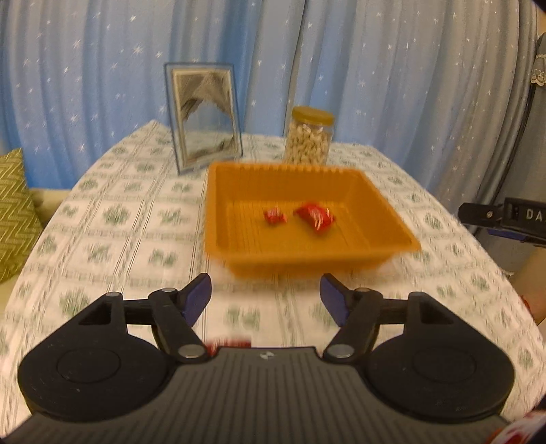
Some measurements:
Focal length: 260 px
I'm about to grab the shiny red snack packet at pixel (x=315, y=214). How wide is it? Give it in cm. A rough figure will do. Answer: 3 centimeters
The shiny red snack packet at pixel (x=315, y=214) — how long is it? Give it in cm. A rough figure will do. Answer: 5 centimeters
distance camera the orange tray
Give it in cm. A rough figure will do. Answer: 39 centimeters
